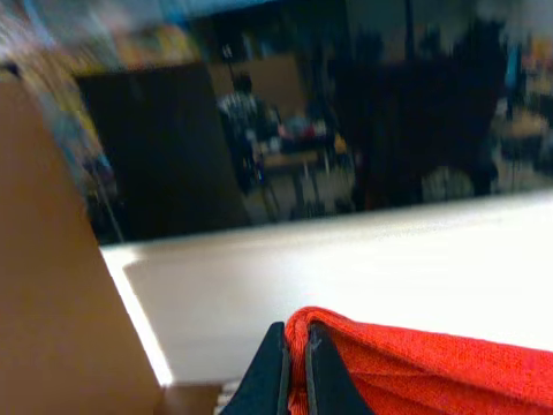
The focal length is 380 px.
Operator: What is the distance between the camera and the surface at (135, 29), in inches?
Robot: Roughly 29.5 inches from the viewpoint.
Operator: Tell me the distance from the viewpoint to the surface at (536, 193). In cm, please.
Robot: Roughly 68.5 centimeters.
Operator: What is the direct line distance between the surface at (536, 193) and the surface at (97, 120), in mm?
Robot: It comes to 916 millimeters.
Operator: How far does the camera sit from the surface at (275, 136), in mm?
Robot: Depth: 773 millimeters.
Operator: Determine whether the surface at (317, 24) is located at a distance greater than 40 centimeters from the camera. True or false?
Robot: True.
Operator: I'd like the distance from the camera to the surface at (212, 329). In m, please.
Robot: It's about 0.889 meters away.
